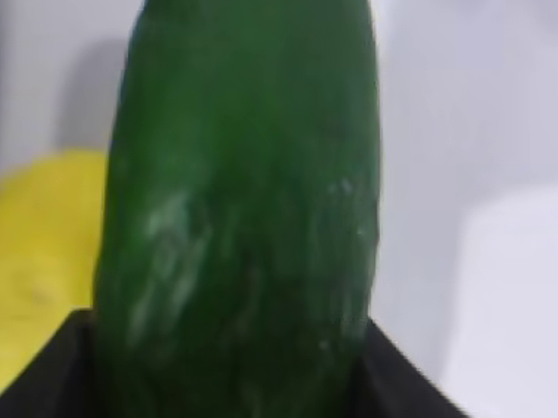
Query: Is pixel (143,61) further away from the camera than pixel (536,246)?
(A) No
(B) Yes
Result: (A)
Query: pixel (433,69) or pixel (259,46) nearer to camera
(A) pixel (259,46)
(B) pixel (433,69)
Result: (A)
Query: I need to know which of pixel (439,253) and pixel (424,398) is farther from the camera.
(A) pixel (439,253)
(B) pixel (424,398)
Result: (A)
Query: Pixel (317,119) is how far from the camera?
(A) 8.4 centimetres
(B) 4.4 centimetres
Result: (A)
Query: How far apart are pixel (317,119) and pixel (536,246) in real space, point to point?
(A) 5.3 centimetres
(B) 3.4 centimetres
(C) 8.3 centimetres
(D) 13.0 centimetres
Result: (C)
